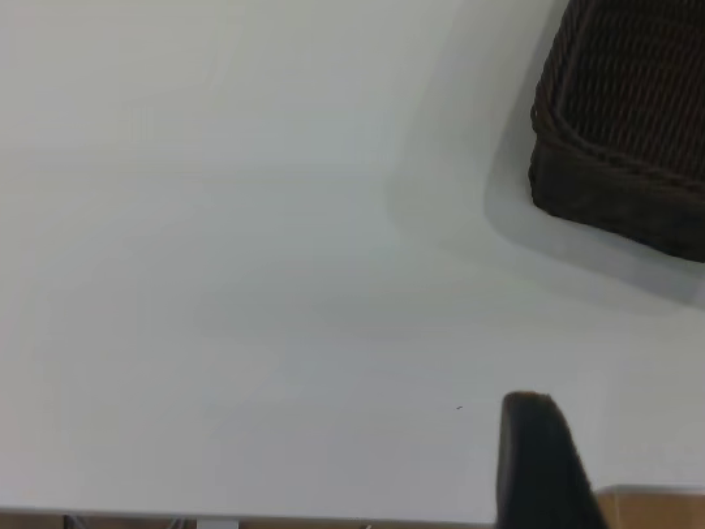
Operator: So how far away from us is the spot at pixel [296, 405] in this picture?
[1] 216 mm
[2] 448 mm
Robot: [2]
Operator: Camera-to-spot at pixel [249, 515] range?
[1] 721 mm
[2] 424 mm
Robot: [2]
Operator: What distance is the spot at pixel [137, 321] from the camera at?
[1] 3455 mm
[2] 910 mm
[3] 467 mm
[4] 1773 mm
Robot: [3]
Operator: Which is nearer to us in this shot, the spot at pixel [91, 86] or the spot at pixel [639, 213]?
[1] the spot at pixel [91, 86]
[2] the spot at pixel [639, 213]
Robot: [2]
Operator: How far from the camera would you say the spot at pixel [146, 55] is?
[1] 550 mm
[2] 2106 mm
[3] 281 mm
[4] 1076 mm
Robot: [1]
Operator: Distance of the spot at pixel [228, 435] from camera < 200 mm?
[1] Yes
[2] No
Robot: [2]
Operator: Kindly provide the distance between the spot at pixel [146, 55] and the spot at pixel [296, 405].
[1] 621 mm
[2] 266 mm
[3] 407 mm
Robot: [2]
Operator: How far off is the spot at pixel [639, 213] from the spot at pixel [249, 515]?
[1] 276 mm
[2] 132 mm
[3] 576 mm
[4] 1201 mm
Robot: [1]
